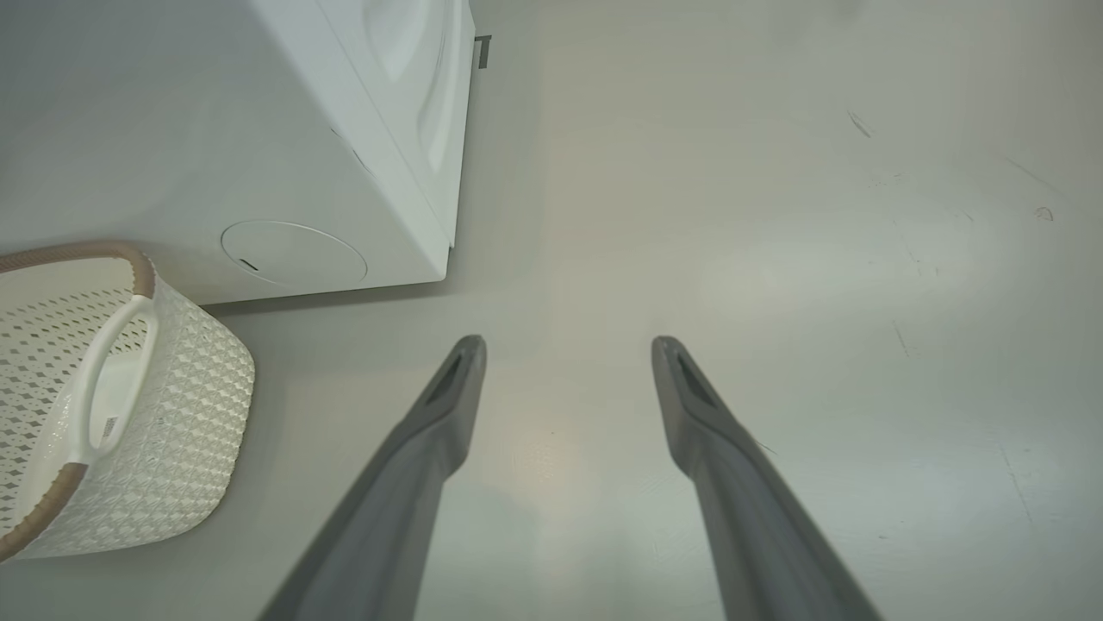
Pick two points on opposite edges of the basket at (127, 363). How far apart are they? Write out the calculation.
True size ≈ 22.5 cm
Opposite edges: (127, 245), (127, 547)
Apparent size = 547 − 245 = 302 px
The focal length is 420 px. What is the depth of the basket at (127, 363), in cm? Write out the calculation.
Depth = focal length × true size ÷ apparent size = 420 × 22.5 ÷ 302 = 31.3 cm
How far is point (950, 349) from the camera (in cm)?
34.0
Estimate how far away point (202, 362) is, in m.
0.343
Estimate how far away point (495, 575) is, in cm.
31.9
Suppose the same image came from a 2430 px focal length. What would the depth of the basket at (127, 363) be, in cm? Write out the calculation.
Depth = focal length × true size ÷ apparent size = 2430 × 22.5 ÷ 302 = 181.0 cm
